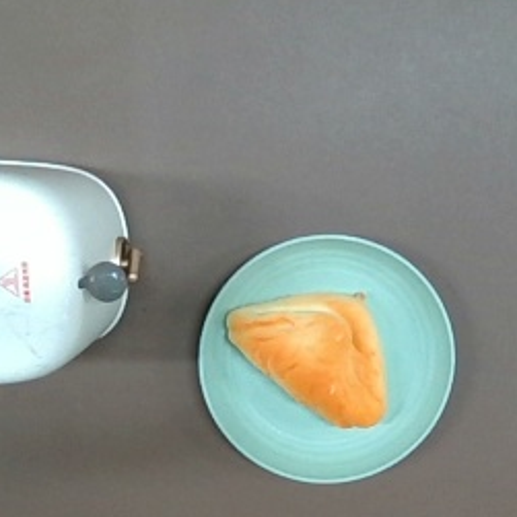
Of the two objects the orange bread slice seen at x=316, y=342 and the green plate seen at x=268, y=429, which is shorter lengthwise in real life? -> the orange bread slice
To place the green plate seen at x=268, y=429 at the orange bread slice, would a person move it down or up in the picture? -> up
